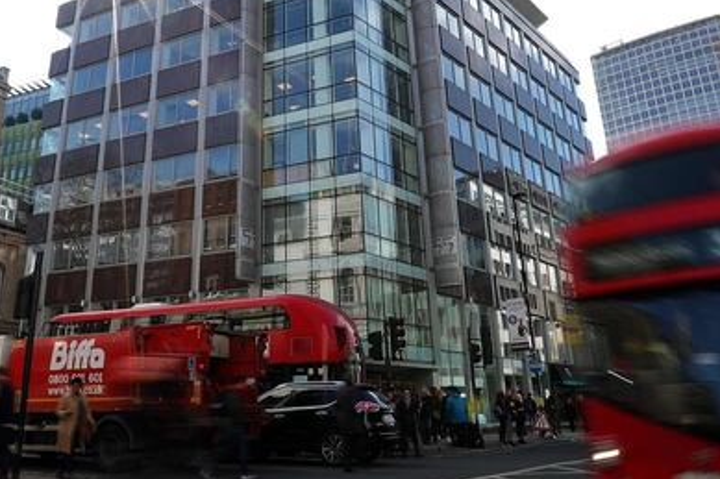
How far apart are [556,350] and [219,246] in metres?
26.5

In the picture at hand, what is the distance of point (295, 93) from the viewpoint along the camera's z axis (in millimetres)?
33904

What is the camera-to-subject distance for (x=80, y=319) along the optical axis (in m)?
19.8

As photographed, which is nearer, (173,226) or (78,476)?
(78,476)

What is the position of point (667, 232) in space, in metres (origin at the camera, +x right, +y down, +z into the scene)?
(3.57, -0.15, 8.35)

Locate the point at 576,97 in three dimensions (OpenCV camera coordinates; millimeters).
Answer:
(19656, -13431, 62375)

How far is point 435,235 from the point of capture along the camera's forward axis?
3614 centimetres

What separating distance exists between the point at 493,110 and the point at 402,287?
16.9 m

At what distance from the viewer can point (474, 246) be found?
38853mm

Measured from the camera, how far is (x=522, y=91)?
166ft

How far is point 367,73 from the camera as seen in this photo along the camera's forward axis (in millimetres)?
33626

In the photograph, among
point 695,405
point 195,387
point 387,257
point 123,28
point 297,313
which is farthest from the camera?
point 123,28

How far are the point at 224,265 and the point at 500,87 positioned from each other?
25.0 meters

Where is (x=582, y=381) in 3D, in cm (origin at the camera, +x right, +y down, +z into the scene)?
(274, 173, 907)

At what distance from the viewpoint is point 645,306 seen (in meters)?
8.34

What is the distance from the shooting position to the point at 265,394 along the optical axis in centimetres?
1661

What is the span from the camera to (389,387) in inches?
1005

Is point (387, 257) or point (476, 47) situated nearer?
point (387, 257)

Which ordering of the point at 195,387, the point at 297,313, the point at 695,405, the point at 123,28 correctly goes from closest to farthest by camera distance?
the point at 695,405, the point at 195,387, the point at 297,313, the point at 123,28

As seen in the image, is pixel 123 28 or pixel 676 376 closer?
pixel 676 376

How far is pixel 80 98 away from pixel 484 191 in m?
25.9

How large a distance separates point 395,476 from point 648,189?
302 inches

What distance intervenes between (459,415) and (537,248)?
2685cm
